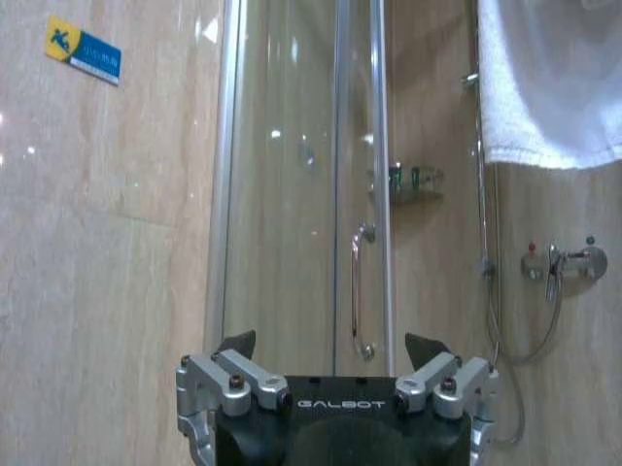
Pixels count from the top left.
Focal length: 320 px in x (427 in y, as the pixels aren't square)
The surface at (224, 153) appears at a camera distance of 80 cm.
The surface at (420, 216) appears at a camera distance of 132 cm.
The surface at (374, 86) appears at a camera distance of 56 cm.
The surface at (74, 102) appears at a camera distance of 62 cm.
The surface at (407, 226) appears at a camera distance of 136 cm.
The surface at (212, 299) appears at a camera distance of 75 cm.
